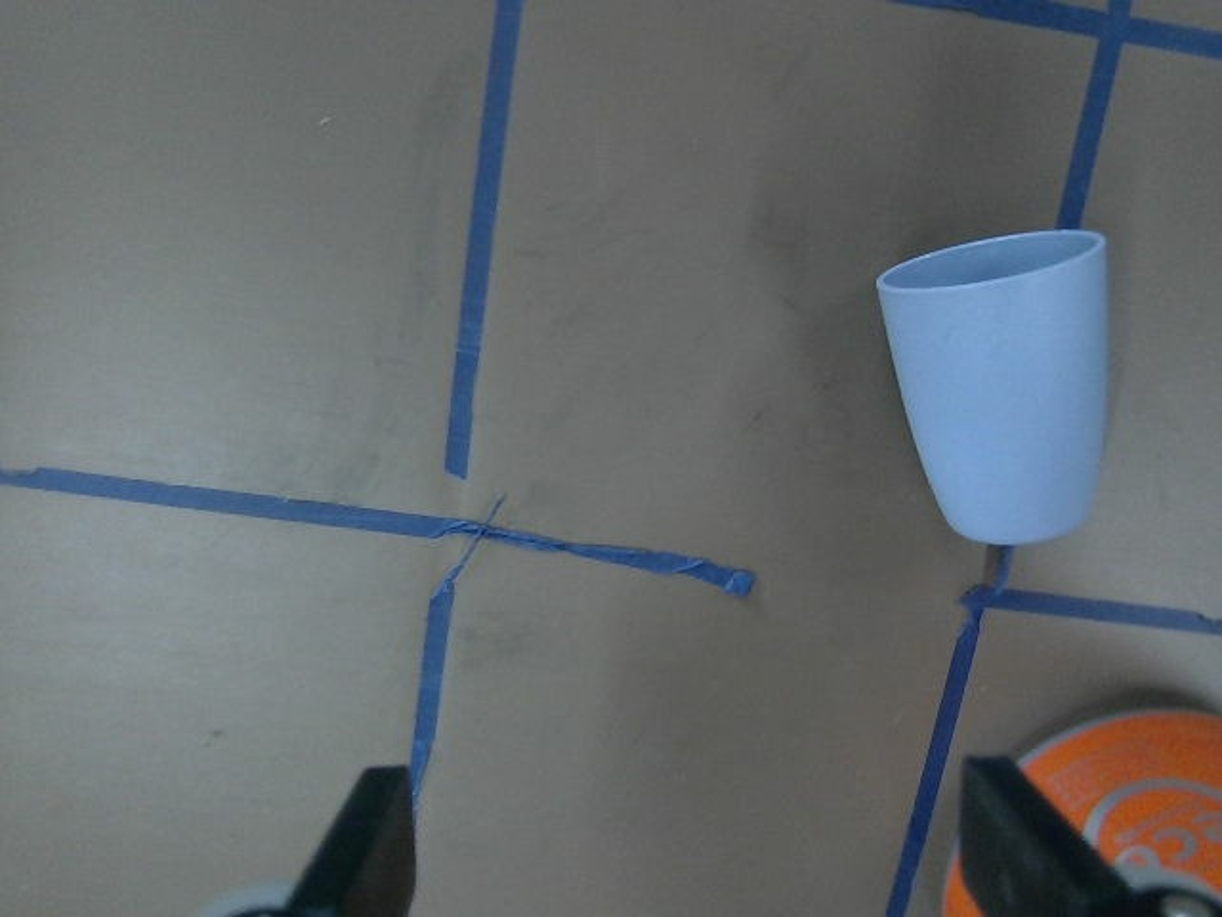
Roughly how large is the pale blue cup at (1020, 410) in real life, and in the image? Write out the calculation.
Physical span ≈ 12.2 cm
Edge pixels: (986, 239), (1046, 537)
Span in pixels = √((1046 − 986)² + (537 − 239)²) = 304 px
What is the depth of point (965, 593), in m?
0.401
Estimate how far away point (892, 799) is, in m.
0.423
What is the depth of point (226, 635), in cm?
39.3
